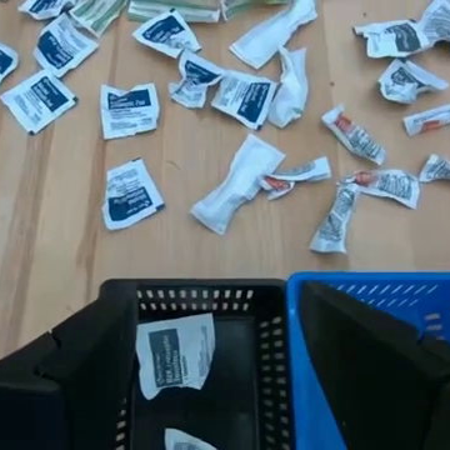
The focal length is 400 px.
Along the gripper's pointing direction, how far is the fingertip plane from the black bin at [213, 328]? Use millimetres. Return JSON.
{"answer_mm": 136}
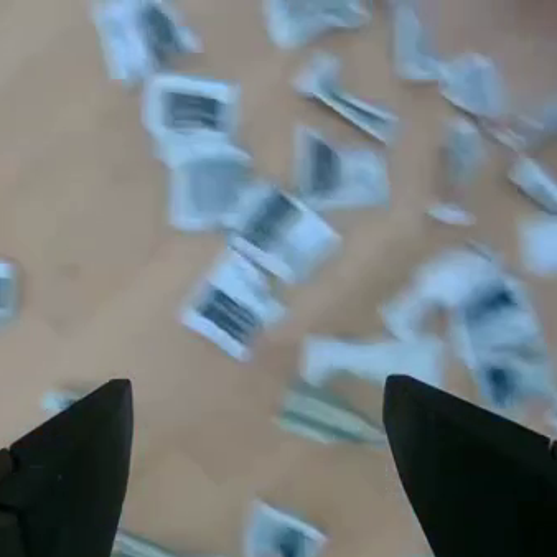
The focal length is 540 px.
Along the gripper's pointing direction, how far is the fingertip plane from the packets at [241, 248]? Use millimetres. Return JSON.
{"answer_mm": 223}
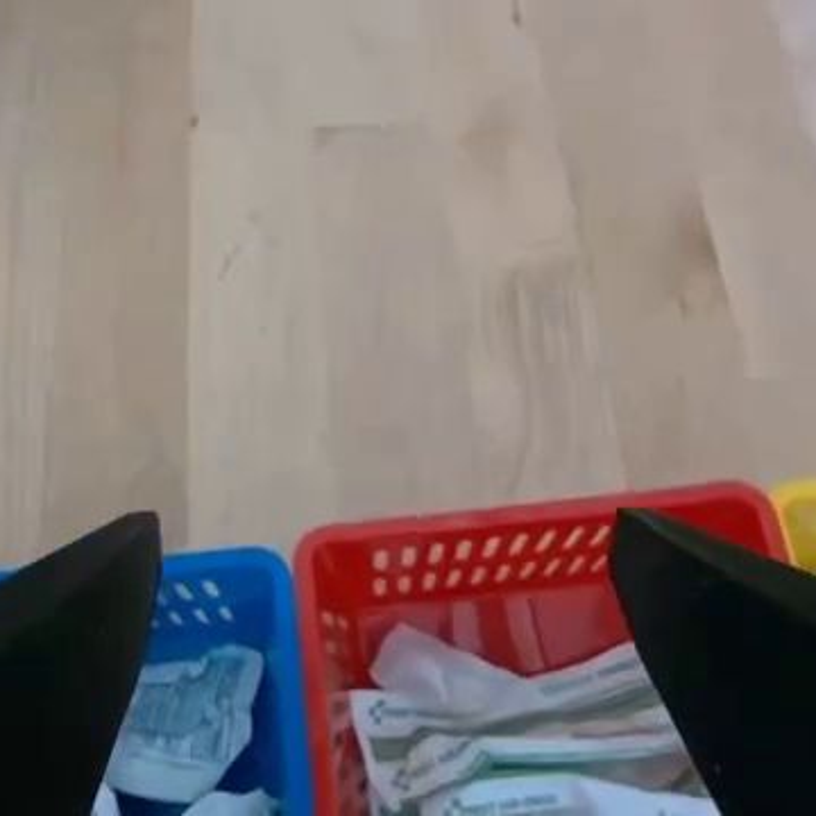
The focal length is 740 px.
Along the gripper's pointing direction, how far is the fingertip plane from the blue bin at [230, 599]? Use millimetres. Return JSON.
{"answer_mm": 67}
